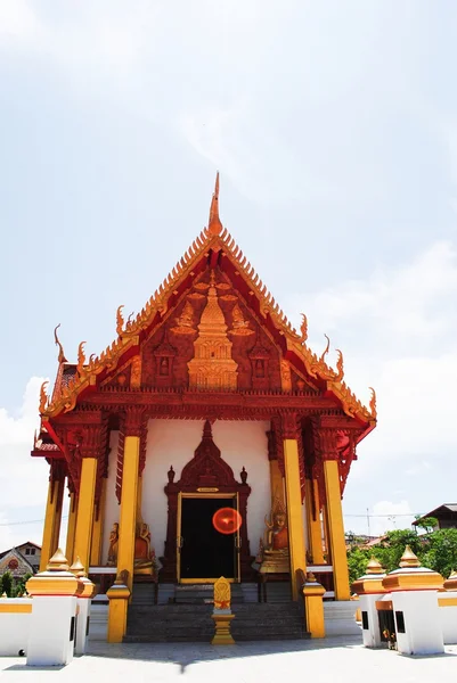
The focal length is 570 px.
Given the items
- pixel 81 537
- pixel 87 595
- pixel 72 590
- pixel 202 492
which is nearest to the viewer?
pixel 72 590

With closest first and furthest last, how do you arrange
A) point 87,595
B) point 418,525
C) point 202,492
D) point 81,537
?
1. point 87,595
2. point 81,537
3. point 202,492
4. point 418,525

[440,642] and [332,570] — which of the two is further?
[332,570]

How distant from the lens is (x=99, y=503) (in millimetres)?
9977

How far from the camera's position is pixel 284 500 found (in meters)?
10.2

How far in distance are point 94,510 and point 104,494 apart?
129 cm

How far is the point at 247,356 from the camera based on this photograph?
9992 millimetres

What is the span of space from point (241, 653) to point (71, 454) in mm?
4646

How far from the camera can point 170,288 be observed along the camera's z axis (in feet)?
32.8

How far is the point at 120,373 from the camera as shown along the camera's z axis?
954 cm

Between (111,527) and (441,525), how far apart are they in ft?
108

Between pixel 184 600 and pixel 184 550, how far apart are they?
124cm

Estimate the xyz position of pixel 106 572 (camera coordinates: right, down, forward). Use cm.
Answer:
(-177, 336, 835)

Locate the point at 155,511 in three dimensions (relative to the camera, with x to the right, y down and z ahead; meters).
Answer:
(-1.28, 3.00, 10.11)

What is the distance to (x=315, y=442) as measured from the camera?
9.71 meters

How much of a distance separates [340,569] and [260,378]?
3263 millimetres

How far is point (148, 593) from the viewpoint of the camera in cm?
923

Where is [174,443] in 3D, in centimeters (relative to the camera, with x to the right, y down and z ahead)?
(-99, 189, 1061)

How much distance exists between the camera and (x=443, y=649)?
18.8ft

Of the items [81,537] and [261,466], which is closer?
[81,537]

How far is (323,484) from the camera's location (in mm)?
9461

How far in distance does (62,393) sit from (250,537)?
416 cm

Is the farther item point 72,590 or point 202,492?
point 202,492
